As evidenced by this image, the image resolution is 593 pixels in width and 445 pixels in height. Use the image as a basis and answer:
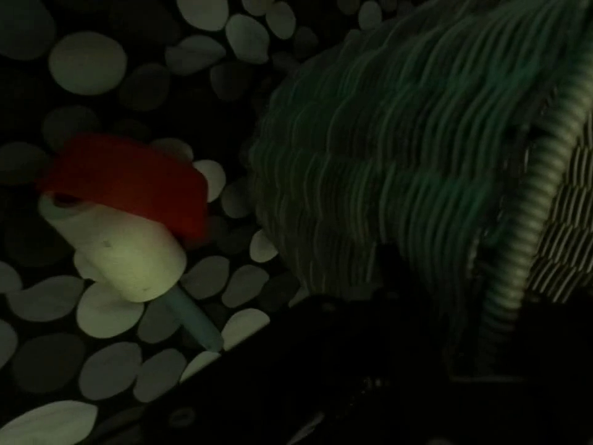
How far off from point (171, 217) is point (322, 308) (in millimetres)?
210

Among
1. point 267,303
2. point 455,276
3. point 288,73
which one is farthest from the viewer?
point 267,303

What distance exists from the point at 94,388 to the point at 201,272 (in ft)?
0.443

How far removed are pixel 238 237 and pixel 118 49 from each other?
0.659 feet

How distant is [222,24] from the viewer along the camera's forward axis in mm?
361

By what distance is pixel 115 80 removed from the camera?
13.15 inches

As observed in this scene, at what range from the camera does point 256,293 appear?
49.9 cm

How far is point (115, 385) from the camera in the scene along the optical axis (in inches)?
16.70

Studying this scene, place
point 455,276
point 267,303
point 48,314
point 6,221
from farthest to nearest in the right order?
point 267,303, point 48,314, point 6,221, point 455,276

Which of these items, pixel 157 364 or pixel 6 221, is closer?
pixel 6 221

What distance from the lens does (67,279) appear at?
0.368 metres

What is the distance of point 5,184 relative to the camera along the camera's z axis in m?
0.322

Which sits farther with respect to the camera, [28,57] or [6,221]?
[6,221]

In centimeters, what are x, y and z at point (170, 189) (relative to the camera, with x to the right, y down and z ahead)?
(-8.4, -2.2, 31.2)

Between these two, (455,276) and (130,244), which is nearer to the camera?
(455,276)

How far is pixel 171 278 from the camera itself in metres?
0.374

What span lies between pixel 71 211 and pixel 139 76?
0.364ft

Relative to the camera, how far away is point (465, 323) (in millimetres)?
119

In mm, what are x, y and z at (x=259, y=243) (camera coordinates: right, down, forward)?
(-38, 22, 477)

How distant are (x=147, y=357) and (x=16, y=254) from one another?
0.154 meters

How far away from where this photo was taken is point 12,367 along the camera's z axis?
1.204 ft

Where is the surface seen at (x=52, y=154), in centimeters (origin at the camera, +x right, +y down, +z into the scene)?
(-17.1, -4.8, 33.1)

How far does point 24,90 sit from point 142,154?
3.37 inches
